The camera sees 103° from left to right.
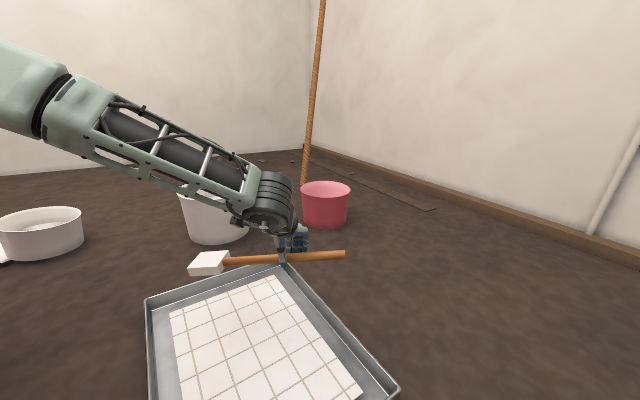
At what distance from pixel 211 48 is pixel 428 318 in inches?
107.48

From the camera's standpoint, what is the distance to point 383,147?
7.138ft

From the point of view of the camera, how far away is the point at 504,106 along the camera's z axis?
1376 millimetres

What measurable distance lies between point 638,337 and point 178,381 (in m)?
1.228

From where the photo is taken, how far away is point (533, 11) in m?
1.208

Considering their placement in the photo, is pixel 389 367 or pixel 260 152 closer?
pixel 389 367

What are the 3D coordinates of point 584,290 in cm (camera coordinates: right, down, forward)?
(93.0, 31.8, 90.6)

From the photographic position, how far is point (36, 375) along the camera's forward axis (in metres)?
0.590

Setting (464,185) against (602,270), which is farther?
(464,185)

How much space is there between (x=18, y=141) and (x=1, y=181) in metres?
0.325

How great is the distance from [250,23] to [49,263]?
2484mm

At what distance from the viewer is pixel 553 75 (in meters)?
1.189

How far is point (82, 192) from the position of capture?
5.501 feet

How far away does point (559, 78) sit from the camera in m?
1.174

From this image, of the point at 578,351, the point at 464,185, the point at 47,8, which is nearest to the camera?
the point at 578,351

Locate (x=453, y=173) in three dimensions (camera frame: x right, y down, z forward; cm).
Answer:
(87.5, -17.4, 168.8)

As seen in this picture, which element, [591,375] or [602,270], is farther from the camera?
[602,270]

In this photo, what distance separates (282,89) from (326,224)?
2.133 meters

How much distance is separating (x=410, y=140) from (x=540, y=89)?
0.795 m

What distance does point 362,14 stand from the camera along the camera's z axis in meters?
2.109

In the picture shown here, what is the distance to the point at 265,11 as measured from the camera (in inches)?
99.03

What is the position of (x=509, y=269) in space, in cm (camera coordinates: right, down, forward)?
(74.2, 27.2, 100.9)

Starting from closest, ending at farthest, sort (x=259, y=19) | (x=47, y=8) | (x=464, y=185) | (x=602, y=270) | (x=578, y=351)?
(x=578, y=351)
(x=602, y=270)
(x=464, y=185)
(x=47, y=8)
(x=259, y=19)
